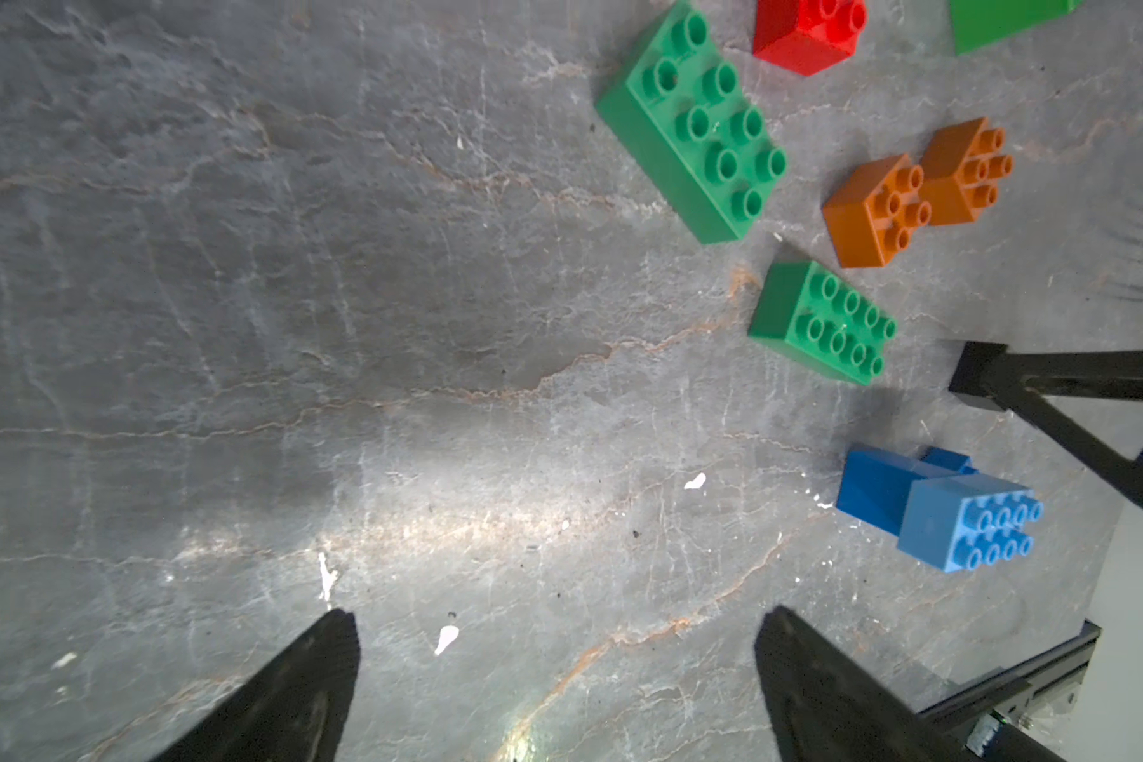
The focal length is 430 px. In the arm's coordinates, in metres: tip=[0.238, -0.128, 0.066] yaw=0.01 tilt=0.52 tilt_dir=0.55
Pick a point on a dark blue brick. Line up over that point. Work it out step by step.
Dark blue brick: at (868, 481)
Going straight down, the gripper lands at: (480, 508)
Offset right in the image ≈ 0.201 m
Offset up in the image ≈ -0.024 m (as if seen from straight overhead; perspective puts the point's pixel above the landing spot)
Image right, in the arm's axes = (cos(yaw), sin(yaw)) = (cos(0.01), sin(0.01)) = (1.000, 0.010)
Image up, in the arm's axes = (-sin(yaw), cos(yaw)) = (-0.010, 1.000)
Move = offset right · image right + offset up · image up = 0.201 · (1.000, 0.010) + (-0.024) · (-0.010, 1.000) = (0.201, -0.022) m
New position = tip + move = (0.238, -0.128) + (0.201, -0.022) = (0.439, -0.150) m
Length of the move = √(0.201² + (-0.022)²) = 0.202 m
Lined up to begin with (within 0.02 m)? 0.202 ≥ 0.02, so no
